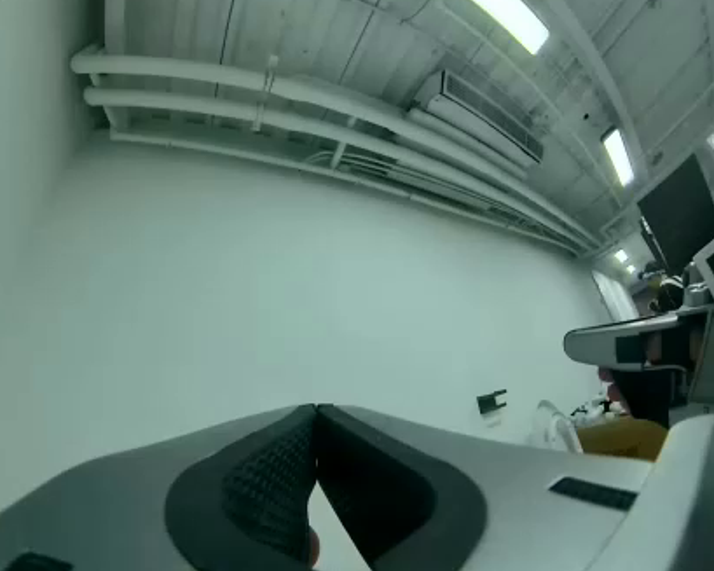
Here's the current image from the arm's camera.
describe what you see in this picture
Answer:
a wide-angle view past a gripper with black fingers toward a plain pale wall, with white pipes, an air vent unit and bright lights up at the ceiling and some cluttered equipment on the right.
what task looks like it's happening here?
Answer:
no clear task is going on, the gripper is just pointed up at a blank wall and the ceiling.
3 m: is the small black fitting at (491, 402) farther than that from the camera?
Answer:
no
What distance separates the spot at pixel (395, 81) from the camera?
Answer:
1.60 m
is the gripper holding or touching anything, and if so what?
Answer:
nothing that can be seen
